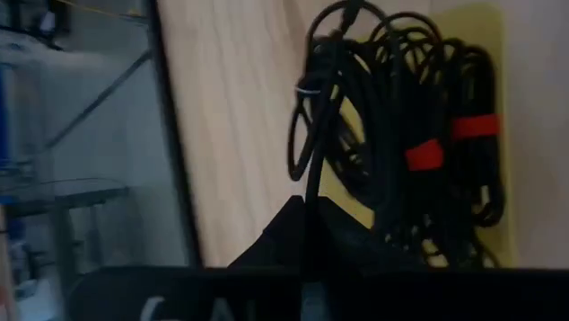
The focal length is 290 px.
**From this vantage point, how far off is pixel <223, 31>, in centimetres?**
41

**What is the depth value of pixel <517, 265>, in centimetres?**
21

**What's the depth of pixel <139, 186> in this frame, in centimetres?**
256

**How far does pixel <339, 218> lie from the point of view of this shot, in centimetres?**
9

